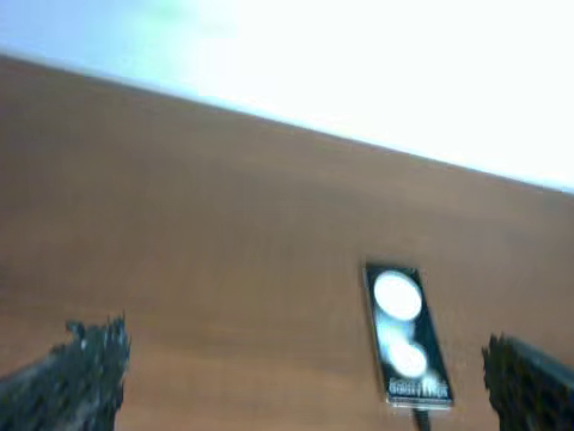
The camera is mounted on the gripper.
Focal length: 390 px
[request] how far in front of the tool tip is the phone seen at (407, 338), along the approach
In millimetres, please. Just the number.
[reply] 233
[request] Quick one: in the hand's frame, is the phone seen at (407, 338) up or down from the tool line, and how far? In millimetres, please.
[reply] 216 down
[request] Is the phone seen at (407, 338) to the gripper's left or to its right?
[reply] right
